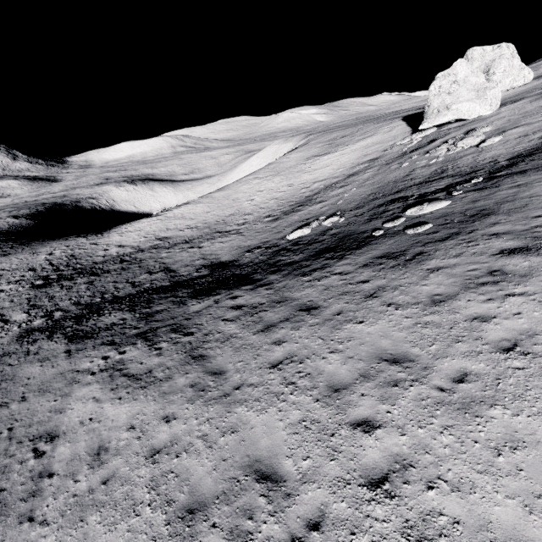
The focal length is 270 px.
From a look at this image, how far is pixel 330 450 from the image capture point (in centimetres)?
588

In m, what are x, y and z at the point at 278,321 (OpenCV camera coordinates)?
(0.29, 2.00, 10.77)

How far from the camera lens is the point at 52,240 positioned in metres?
51.2

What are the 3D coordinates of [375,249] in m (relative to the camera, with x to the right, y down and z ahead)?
(4.93, -1.02, 12.78)

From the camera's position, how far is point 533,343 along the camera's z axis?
6031mm

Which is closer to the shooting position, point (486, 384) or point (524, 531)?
point (524, 531)

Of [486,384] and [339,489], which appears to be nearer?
[339,489]

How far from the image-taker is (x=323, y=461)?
18.9 ft

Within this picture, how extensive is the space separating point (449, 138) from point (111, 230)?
5035cm

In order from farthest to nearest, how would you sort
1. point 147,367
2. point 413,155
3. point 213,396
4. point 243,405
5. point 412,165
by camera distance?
point 413,155 → point 412,165 → point 147,367 → point 213,396 → point 243,405

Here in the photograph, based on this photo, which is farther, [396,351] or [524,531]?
[396,351]

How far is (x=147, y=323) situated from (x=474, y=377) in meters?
15.2

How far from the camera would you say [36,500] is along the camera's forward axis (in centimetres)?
766

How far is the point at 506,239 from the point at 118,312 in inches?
838

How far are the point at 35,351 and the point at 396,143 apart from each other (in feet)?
132

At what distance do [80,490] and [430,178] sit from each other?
23.9 m

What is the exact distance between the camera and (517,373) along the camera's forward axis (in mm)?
5656

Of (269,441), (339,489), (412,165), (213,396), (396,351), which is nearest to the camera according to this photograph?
(339,489)

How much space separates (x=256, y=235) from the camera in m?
26.9

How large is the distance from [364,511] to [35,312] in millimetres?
28259

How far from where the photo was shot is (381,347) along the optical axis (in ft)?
25.0

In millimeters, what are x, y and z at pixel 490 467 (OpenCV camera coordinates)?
(3773, 3380, 4652)

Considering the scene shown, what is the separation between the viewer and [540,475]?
436cm
